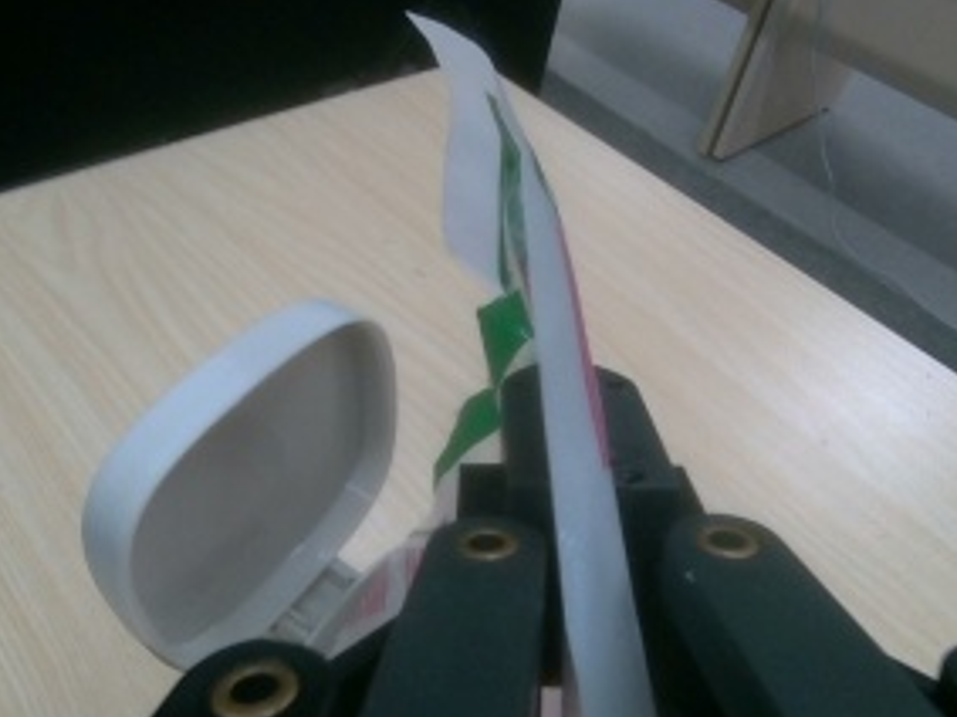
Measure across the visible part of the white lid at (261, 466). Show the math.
Actual span ≈ 7.2 cm
Opposite edges: (118, 610), (386, 342)
Span in the image = sqrt((386 - 118)^2 + (610 - 342)^2) = 379 px
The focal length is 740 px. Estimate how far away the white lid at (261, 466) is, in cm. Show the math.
Distance from the camera = focal length * actual span / span in the image = 740 * 7.2 / 379 = 14.1 cm
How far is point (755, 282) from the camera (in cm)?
45.1
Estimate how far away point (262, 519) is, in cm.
16.3
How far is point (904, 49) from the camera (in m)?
1.390
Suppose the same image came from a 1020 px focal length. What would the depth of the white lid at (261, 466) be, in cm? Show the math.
Distance from the camera = focal length * actual span / span in the image = 1020 * 7.2 / 379 = 19.4 cm
